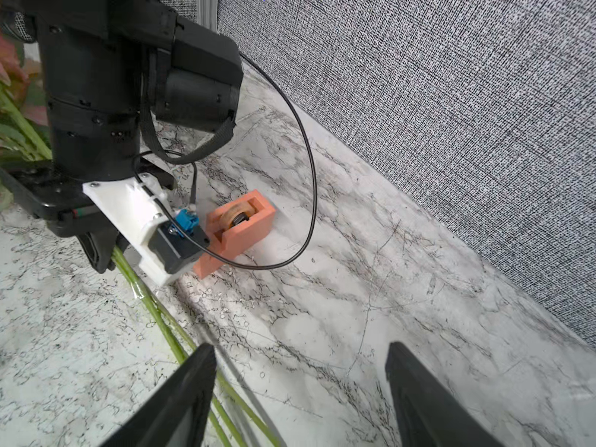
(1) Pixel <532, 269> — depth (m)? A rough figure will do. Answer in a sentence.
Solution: The estimated depth of pixel <532, 269> from the camera is 0.45 m.
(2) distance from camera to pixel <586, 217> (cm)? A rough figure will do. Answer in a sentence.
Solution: The distance between the lens and pixel <586, 217> is 37 cm.
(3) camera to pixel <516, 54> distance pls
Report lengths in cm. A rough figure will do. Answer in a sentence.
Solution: The estimated depth of pixel <516, 54> from the camera is 36 cm.
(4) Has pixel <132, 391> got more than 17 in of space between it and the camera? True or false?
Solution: False
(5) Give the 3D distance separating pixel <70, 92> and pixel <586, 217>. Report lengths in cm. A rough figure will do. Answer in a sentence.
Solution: Measured point to point, pixel <70, 92> and pixel <586, 217> are 63 cm apart.
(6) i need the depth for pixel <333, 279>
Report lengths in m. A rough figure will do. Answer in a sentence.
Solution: In this image, the depth of pixel <333, 279> is roughly 0.38 m.
